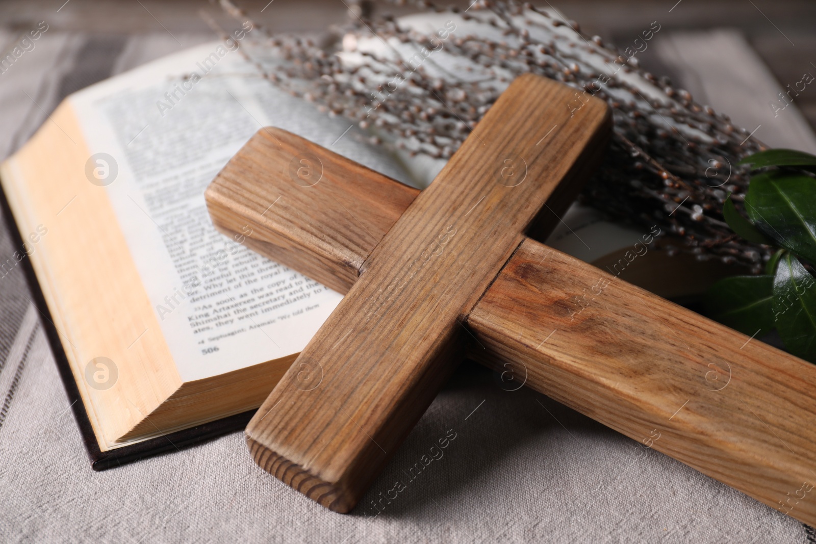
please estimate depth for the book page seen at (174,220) about 36.1 centimetres
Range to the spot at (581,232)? about 35.1 centimetres
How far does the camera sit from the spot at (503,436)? about 30.7 centimetres
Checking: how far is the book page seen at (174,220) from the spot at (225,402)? about 9.4 centimetres
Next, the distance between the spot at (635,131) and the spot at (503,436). about 14.1 centimetres
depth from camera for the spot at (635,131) about 34.7 centimetres
